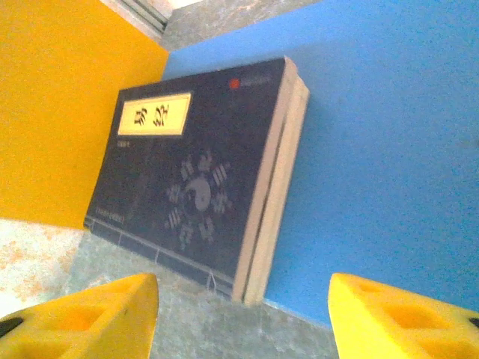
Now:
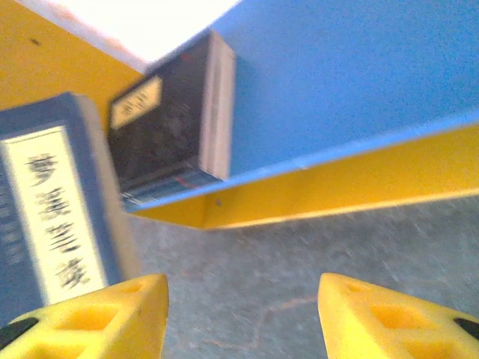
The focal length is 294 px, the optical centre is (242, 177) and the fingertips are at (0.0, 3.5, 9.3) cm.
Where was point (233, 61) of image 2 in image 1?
[303, 107]
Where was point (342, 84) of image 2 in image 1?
out of view
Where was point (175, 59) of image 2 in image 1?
[218, 75]
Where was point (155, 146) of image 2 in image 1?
[168, 205]
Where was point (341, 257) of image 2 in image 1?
out of view
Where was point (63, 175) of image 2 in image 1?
out of view
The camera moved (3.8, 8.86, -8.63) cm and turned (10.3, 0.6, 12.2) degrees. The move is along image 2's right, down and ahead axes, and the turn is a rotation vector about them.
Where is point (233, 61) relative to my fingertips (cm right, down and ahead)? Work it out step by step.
Same point in image 1: (303, 107)
Lens distortion: small
With the camera's turn undone = (303, 107) rotated by (-10.3, -0.6, -12.2) degrees = (288, 150)
Shift in y = 150 - 61 = 89 px
Pixels from centre = 150 - 177 = -27 px
Depth = (focal length * move down - pixels from centre * move ahead) / shift = (294 * 8.86 - (-27) * (-8.63)) / 89 = (2604.84 - 233.01) / 89 = 2371.83 / 89 = 26.6 cm
Right of the camera = (x - centre x) * depth / focal length = (233 - 242) * 26.6 / 294 = -0.8 cm
Down from the camera = (y - centre y) * depth / focal length = (61 - 177) * 26.6 / 294 = -10.5 cm
Offset = (right, down, depth) - fingertips = (-0.8, -10.5, 26.6) - (0.0, 3.5, 9.3) = (-0.8, -14.0, 17.3) cm
Would closing now pinch that exact spot? no
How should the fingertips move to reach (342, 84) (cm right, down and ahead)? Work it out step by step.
Same point in image 1: out of view, so can't triangulate
Estimated depth ~ 18.2 cm
Right of the camera = (x - centre x) * depth / focal length = (342 - 242) * 18.2 / 294 = 6.2 cm
Down from the camera = (y - centre y) * depth / focal length = (84 - 177) * 18.2 / 294 = -5.8 cm
Offset = (right, down, depth) - fingertips = (6.2, -5.8, 18.2) - (0.0, 3.5, 9.3) = (6.2, -9.3, 8.9) cm
Would closing now pinch that exact spot? no
